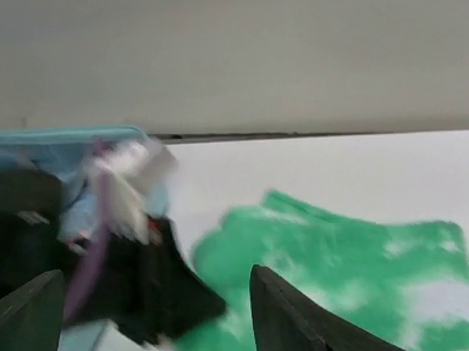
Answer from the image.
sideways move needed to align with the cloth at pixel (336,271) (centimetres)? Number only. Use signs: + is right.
15.5

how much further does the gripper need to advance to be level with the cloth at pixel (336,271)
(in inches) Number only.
6.4

